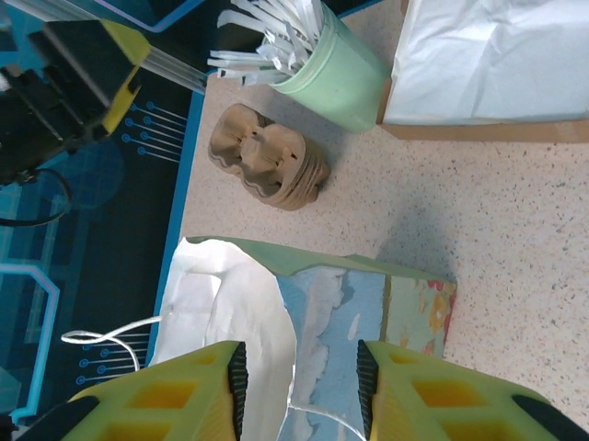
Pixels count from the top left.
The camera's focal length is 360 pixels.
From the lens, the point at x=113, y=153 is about 31.1 inches away.
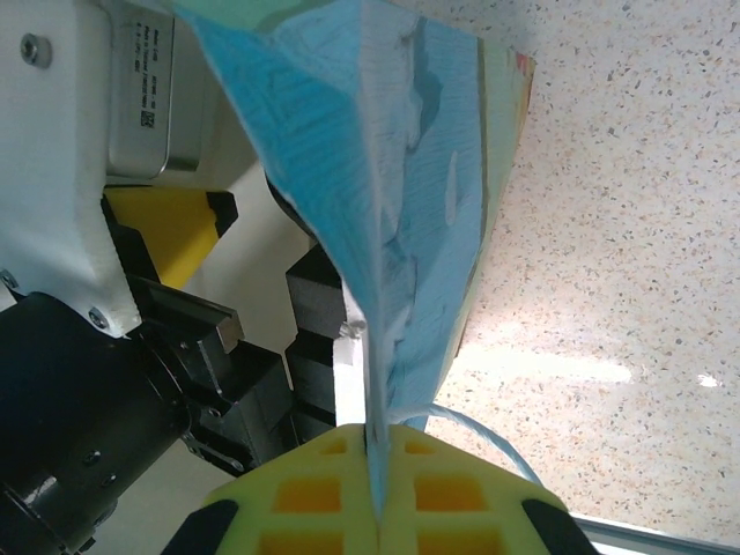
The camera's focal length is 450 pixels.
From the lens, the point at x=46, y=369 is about 4.1 inches away.
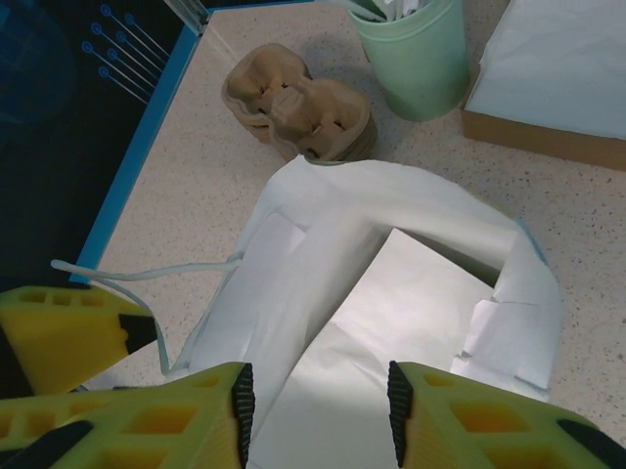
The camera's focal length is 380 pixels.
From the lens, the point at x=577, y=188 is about 15.0 inches away.
